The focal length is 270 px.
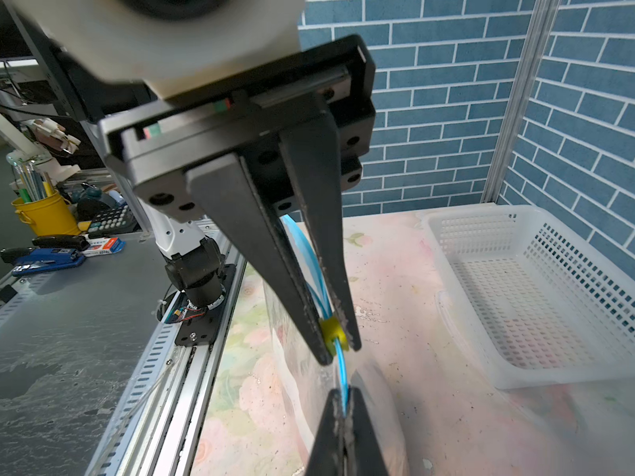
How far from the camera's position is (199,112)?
0.290ft

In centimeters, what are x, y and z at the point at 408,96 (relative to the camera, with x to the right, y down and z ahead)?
(22.7, -32.5, 65.4)

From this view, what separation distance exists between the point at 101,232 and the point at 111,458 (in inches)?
24.60

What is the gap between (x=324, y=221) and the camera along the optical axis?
0.09 metres

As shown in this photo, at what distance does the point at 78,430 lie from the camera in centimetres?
41.1

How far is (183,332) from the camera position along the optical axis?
1.673 feet

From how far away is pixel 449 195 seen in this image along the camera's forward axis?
798 mm

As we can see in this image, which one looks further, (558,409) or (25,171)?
(25,171)

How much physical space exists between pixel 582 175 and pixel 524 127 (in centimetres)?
21.0

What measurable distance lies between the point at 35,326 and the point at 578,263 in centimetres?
103.7

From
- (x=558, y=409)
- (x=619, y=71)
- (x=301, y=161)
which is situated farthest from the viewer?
(x=619, y=71)

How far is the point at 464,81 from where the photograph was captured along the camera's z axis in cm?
63.7

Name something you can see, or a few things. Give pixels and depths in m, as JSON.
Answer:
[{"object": "grey desk", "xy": [57, 350], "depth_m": 0.529}, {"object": "blue stapler", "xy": [48, 262], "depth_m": 0.714}, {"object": "calculator", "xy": [116, 220], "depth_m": 0.842}]

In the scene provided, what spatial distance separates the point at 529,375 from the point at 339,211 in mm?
338

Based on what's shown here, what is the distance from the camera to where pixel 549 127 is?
1.883 ft

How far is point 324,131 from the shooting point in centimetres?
8.7

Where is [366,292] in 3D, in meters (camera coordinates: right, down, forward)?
(0.103, 0.107, 0.542)

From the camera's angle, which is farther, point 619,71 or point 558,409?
point 619,71
